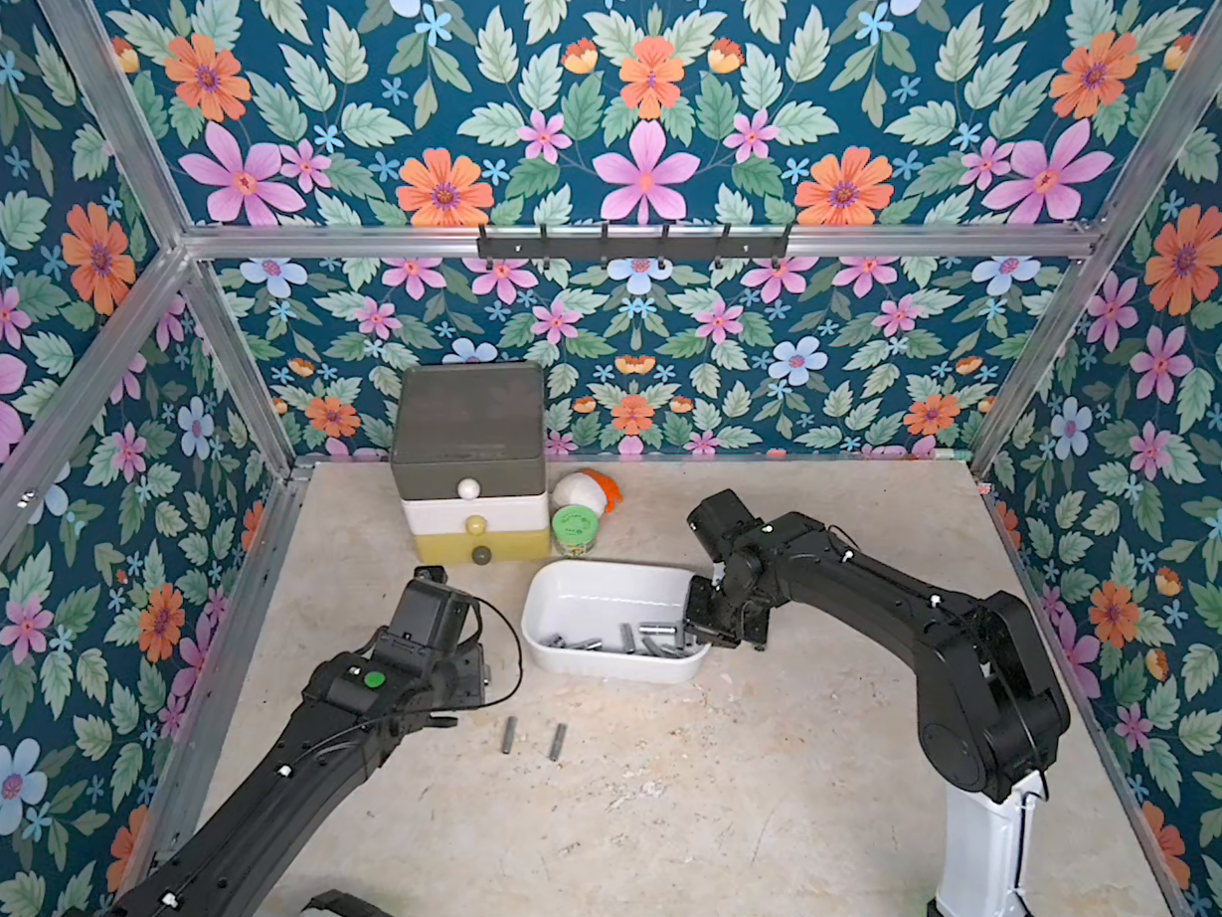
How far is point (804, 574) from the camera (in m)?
0.666
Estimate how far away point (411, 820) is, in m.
0.864
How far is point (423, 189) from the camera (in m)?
0.908
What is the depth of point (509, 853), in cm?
83.8
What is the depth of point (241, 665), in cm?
100.5
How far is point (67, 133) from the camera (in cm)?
77.6
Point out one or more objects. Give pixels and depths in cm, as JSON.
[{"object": "grey white yellow drawer box", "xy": [469, 457], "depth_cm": 94.2}, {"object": "white orange ball toy", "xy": [589, 488], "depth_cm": 110.9}]
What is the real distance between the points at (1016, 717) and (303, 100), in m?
0.941
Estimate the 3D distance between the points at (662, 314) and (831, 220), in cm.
25.4
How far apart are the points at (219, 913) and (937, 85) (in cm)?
102.0
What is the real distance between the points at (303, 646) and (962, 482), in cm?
105.9
